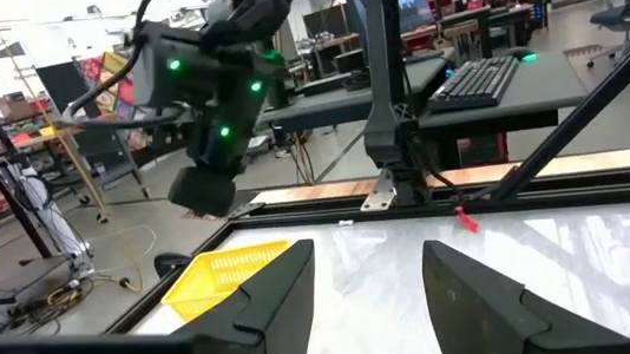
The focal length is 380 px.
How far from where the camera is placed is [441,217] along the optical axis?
58.2cm

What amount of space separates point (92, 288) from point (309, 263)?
124.17 inches

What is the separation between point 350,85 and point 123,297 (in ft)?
7.170

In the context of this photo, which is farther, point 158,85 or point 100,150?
point 100,150

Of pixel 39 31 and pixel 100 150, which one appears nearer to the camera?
pixel 100 150

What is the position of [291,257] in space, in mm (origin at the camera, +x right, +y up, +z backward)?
(-5, -19, -91)

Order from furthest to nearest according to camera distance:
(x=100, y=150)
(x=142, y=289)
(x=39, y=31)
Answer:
(x=39, y=31), (x=100, y=150), (x=142, y=289)

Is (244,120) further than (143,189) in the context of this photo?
No

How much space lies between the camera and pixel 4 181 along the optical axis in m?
2.773

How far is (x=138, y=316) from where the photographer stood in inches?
22.50

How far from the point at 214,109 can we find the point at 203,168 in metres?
0.061

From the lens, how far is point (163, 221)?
11.833 feet

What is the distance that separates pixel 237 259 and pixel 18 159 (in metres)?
2.928

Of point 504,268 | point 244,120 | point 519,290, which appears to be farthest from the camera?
point 504,268

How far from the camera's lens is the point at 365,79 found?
103.5 cm

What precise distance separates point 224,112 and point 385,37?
11.06 inches

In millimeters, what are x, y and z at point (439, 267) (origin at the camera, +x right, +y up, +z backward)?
(30, -22, -89)

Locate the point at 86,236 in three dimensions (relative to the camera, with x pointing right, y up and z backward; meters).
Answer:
(-2.206, -0.580, -3.779)

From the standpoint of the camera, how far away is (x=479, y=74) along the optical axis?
1.018m

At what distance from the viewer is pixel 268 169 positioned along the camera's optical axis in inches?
160.54

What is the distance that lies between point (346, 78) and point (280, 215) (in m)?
0.527

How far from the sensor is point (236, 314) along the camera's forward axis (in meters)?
0.064

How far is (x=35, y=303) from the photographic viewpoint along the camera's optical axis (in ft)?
8.725
